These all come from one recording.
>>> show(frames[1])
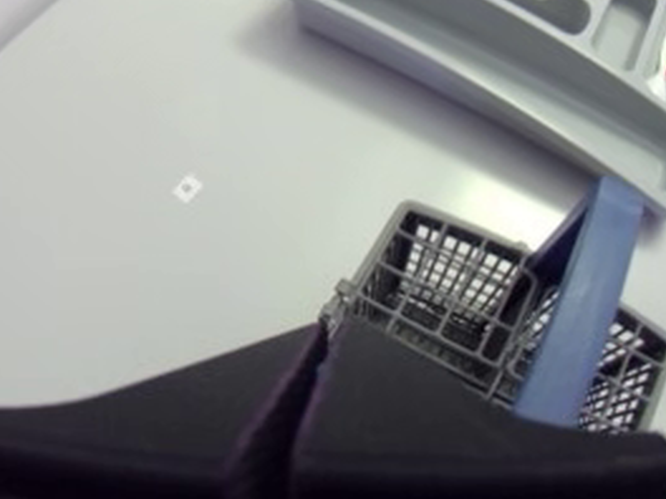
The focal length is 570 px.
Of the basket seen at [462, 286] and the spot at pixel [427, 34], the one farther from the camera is the spot at pixel [427, 34].
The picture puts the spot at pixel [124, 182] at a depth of 15.7 inches.
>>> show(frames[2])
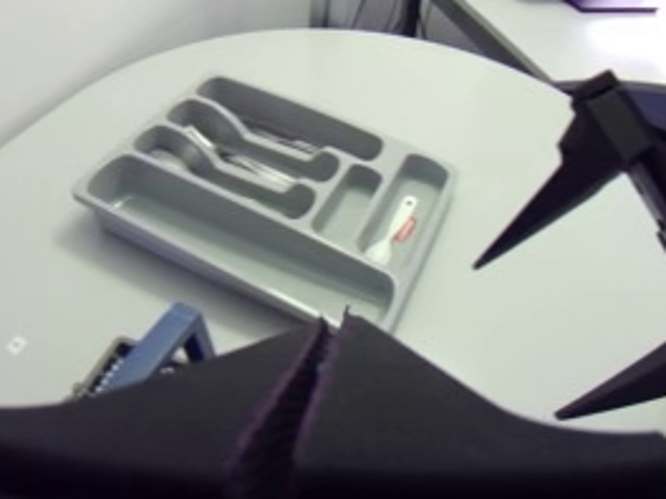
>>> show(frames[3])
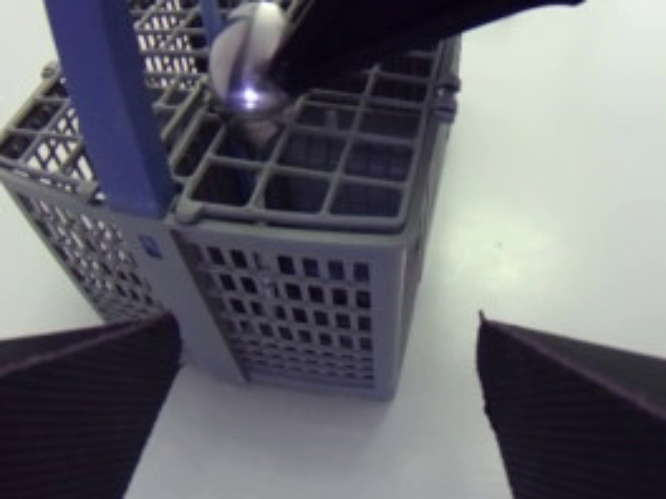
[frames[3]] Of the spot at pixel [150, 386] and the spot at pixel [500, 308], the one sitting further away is the spot at pixel [500, 308].
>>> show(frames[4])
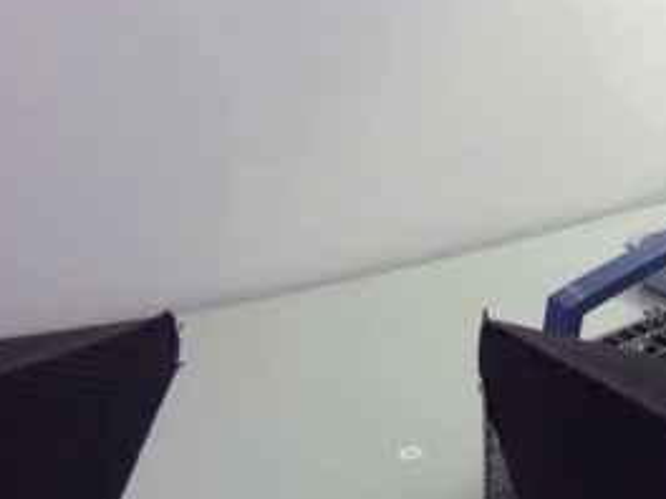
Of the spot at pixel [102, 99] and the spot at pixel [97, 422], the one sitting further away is the spot at pixel [102, 99].
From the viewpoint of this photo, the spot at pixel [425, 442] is 18.5 inches away.
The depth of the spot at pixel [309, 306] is 29.5 inches.
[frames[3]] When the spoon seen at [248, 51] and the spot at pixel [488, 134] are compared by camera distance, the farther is the spot at pixel [488, 134].
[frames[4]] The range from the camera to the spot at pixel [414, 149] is 31.2 inches.
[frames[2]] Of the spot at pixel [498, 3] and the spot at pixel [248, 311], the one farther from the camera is the spot at pixel [498, 3].
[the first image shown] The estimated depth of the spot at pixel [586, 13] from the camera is 16.2 inches.
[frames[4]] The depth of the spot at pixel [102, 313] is 29.5 inches.
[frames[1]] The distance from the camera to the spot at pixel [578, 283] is 5.6 inches.
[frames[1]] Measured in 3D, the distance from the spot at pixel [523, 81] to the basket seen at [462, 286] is 9.6 inches.
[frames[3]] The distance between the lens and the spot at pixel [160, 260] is 6.5 inches.
